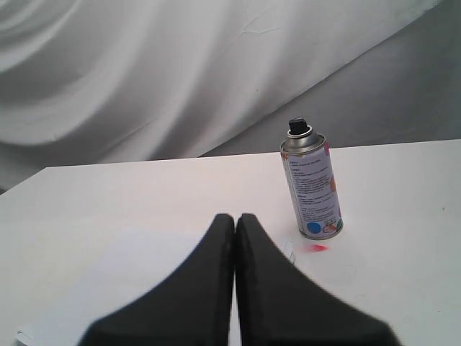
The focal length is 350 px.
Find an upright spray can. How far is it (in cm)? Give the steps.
Position in the image: (311, 189)
Opposite edges: (297, 118), (324, 239)
Size in the image = sqrt((324 - 297)^2 + (239 - 118)^2) = 124 px
True size: about 16.7 cm
Distance from the camera = focal length * true size / size in the image = 350 * 16.7 / 124 = 47.1 cm
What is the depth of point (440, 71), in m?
0.817
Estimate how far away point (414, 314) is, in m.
0.342
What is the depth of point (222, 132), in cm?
108.8
